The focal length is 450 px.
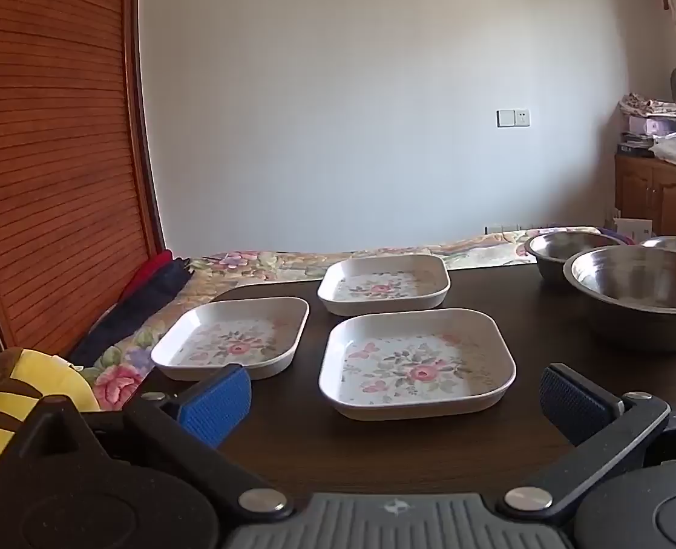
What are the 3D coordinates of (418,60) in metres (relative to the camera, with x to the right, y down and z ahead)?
(0.368, -1.041, 1.988)

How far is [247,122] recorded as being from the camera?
7.097ft

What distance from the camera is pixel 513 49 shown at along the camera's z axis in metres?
1.909

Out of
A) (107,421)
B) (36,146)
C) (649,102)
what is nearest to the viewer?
(107,421)

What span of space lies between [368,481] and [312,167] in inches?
81.48

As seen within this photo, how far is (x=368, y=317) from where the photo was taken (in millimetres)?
419

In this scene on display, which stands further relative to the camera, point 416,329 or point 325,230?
point 325,230

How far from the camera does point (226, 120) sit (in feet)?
7.117

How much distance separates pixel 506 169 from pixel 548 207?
1.011 feet

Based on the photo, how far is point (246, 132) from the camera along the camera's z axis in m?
2.180

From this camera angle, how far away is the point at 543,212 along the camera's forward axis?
2158 millimetres

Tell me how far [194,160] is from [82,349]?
5.288ft

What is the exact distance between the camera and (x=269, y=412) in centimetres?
33.5

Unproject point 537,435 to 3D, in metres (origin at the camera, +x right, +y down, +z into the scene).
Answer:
(0.128, 0.107, 0.260)

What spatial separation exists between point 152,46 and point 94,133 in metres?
1.384

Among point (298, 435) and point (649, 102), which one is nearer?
point (298, 435)

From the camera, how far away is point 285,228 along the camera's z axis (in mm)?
2324

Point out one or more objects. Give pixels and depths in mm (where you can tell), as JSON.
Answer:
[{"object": "floral bedspread", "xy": [267, 262], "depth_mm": 1506}, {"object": "dark tabletop", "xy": [516, 303], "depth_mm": 456}, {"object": "yellow plush toy", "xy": [1, 407]}, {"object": "wooden wardrobe", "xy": [42, 85], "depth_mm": 798}]
